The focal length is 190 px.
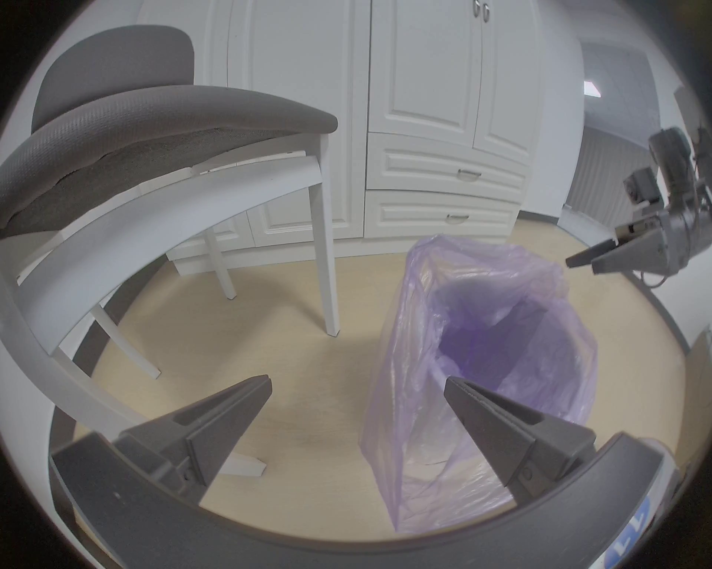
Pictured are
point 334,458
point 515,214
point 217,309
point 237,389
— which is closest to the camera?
point 237,389

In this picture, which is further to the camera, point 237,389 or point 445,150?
point 445,150

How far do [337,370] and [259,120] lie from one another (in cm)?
42.1

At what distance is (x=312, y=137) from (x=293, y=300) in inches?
17.58

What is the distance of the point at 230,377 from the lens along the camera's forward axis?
14.20 inches

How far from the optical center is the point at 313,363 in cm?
40.6

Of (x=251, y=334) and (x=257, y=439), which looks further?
(x=251, y=334)

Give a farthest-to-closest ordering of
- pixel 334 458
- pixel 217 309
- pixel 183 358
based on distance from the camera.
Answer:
pixel 217 309 > pixel 183 358 > pixel 334 458

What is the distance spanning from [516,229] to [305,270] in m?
1.548

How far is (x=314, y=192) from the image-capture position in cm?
26.0

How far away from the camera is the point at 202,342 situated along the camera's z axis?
1.392ft

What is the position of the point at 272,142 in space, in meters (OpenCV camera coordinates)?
(-0.123, -0.211, 0.227)

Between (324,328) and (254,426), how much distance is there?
0.277 meters

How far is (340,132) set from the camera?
0.471 metres

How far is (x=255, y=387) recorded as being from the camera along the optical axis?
0.249 ft

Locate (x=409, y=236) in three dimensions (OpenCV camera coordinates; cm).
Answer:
(21.5, -19.8, 74.5)

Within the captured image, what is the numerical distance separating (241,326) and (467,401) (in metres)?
0.550

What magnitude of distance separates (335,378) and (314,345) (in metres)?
0.100

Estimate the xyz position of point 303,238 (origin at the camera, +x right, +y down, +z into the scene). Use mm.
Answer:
(-186, -170, 668)

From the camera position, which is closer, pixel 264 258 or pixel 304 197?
pixel 304 197

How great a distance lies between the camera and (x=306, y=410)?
0.324 metres

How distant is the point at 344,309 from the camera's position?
1.778ft

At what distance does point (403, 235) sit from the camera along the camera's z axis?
73.5 cm
